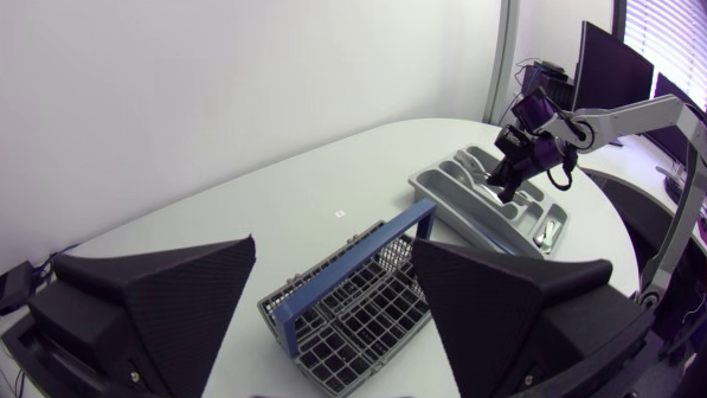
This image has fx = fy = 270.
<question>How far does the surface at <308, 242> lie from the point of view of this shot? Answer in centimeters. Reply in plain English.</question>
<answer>From where the picture was taken, the surface at <308, 242> is about 51.7 centimetres away.</answer>
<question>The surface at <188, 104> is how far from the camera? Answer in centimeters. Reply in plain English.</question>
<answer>The z-distance from the camera to the surface at <188, 104> is 49.8 centimetres.</answer>
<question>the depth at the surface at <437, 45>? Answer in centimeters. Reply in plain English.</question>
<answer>Looking through the camera, the surface at <437, 45> is about 87.5 centimetres away.</answer>
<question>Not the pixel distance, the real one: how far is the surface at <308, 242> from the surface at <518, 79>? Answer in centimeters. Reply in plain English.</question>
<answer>A string stretched from the surface at <308, 242> to the surface at <518, 79> would measure 153.0 centimetres.</answer>
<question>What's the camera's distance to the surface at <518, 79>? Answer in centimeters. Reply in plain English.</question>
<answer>The surface at <518, 79> lies at roughly 127.1 centimetres from the camera.</answer>
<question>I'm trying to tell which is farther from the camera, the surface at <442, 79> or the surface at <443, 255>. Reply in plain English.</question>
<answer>Of the surface at <442, 79> and the surface at <443, 255>, the one with the larger depth is the surface at <442, 79>.</answer>
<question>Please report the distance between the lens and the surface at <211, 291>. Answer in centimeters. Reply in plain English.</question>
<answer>The camera sees the surface at <211, 291> at a depth of 7.1 centimetres.</answer>
